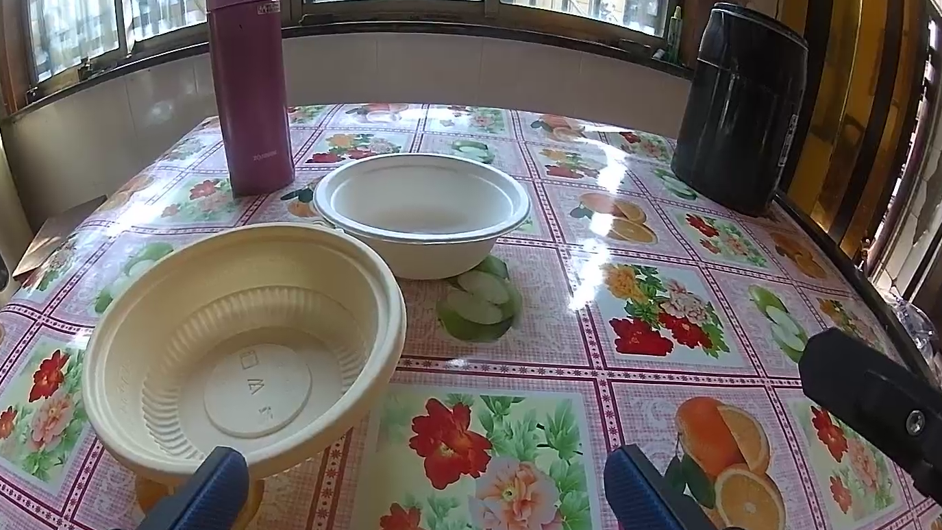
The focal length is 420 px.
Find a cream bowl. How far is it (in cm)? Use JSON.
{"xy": [432, 214], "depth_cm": 29.4}
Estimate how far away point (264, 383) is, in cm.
19.3
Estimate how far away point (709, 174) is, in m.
0.39
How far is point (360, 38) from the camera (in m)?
0.97
